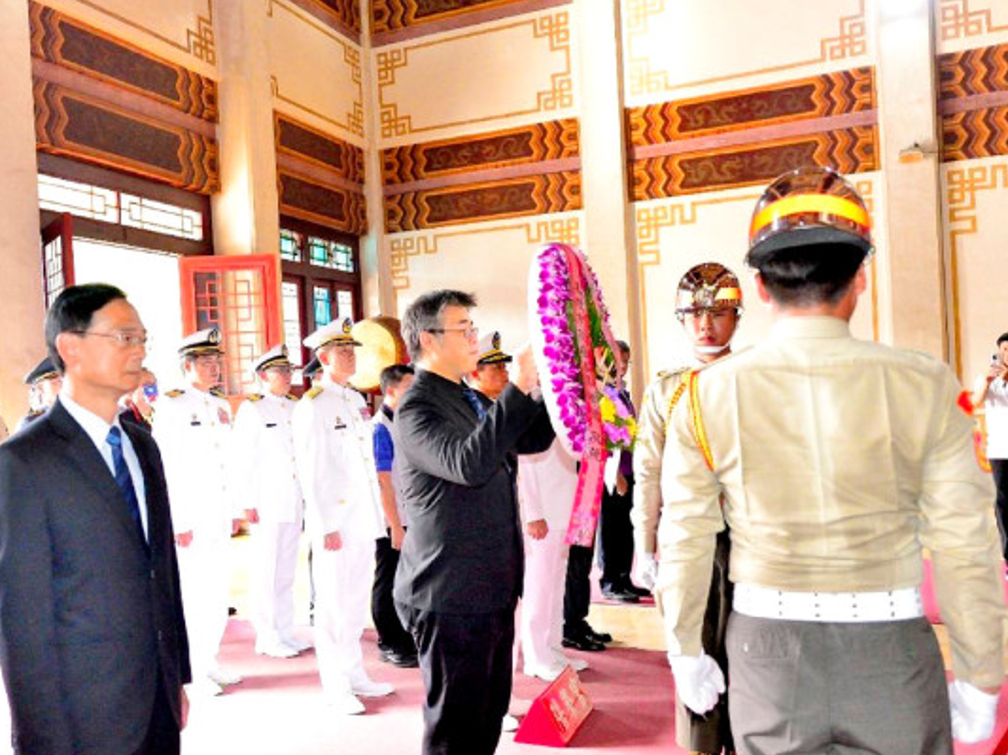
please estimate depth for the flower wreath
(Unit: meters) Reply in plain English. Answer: Roughly 2.46 m.
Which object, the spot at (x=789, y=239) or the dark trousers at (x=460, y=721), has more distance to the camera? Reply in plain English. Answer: The dark trousers at (x=460, y=721), it's more distant.
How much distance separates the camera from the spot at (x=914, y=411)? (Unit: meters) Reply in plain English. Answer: Roughly 2.03 m.
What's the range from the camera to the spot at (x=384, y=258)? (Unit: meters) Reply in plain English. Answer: 2.89 m from the camera.
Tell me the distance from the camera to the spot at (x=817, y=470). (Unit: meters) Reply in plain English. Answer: Close to 2.08 m.
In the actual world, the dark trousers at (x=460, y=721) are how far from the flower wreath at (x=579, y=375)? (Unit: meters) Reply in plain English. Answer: Straight line: 1.23 m.
